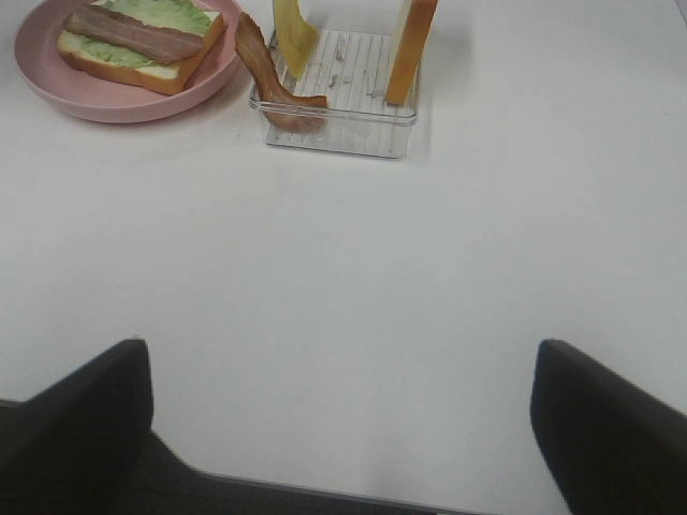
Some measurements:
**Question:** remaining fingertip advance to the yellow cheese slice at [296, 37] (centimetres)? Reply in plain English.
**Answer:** For the fingertips to be even with the yellow cheese slice at [296, 37], the arm must advance 42.8 cm.

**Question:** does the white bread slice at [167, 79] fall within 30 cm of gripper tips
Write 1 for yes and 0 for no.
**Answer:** 0

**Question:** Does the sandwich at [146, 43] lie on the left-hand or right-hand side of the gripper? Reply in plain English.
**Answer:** To reach the sandwich at [146, 43], the hand has to go left.

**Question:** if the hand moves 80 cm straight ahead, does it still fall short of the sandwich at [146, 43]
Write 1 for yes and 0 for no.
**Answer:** 0

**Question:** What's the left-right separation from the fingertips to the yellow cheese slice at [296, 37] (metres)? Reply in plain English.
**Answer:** Compared with the fingertips, the yellow cheese slice at [296, 37] sits off to the side by 0.034 m left.

